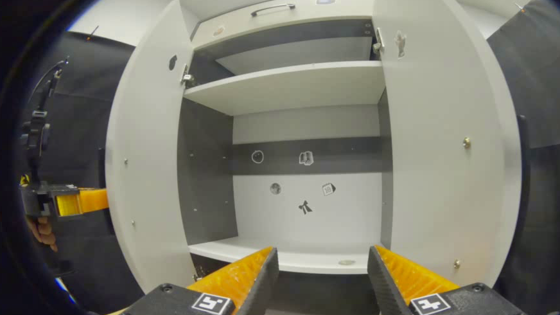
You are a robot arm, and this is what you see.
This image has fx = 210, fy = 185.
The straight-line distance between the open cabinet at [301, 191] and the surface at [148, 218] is 468 mm.
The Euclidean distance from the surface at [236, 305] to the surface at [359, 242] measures 617 mm.
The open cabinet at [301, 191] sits 658 mm from the camera.
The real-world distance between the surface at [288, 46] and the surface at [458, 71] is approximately 528 mm.
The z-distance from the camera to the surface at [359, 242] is 573 mm.
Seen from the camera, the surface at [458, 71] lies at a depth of 84 mm.
